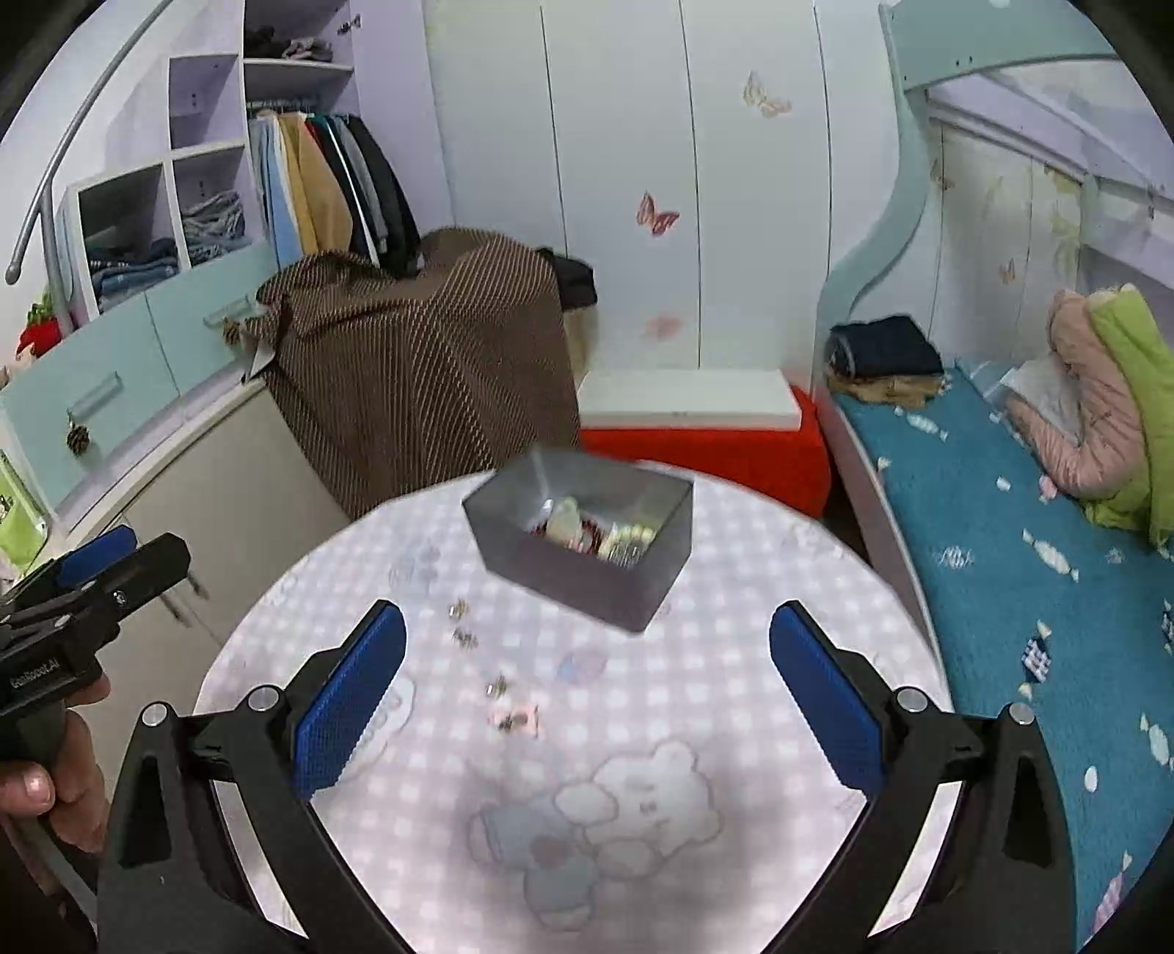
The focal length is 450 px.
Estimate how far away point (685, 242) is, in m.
1.18
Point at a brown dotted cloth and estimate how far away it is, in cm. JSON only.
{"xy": [409, 385], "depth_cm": 71.1}
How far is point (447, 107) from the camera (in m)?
0.99
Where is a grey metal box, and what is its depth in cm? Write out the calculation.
Position in the image: (613, 492)
Edge pixels: (550, 597), (603, 458)
Apparent size = √((603 - 550)² + (597 - 458)²) = 149 px
Physical size ≈ 11.4 cm
Depth = focal length · physical size / apparent size = 450 · 11.4 / 149 = 34.4 cm
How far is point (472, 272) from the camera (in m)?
0.78
